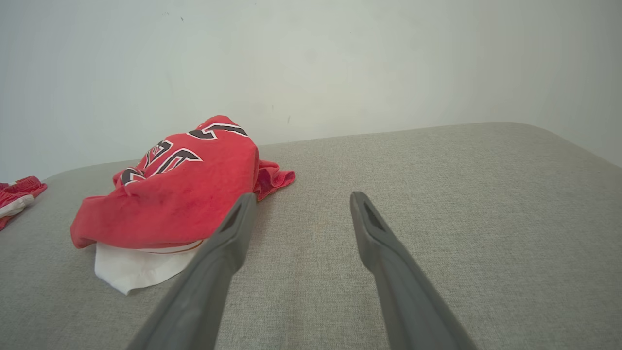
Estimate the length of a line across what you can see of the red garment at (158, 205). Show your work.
Physical size ≈ 15.7 cm
Edge pixels: (103, 242), (253, 143)
Apparent size = √((253 - 103)² + (242 - 143)²) = 180 px
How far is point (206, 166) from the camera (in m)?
0.194
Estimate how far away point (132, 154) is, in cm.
67.3
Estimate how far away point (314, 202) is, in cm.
26.5
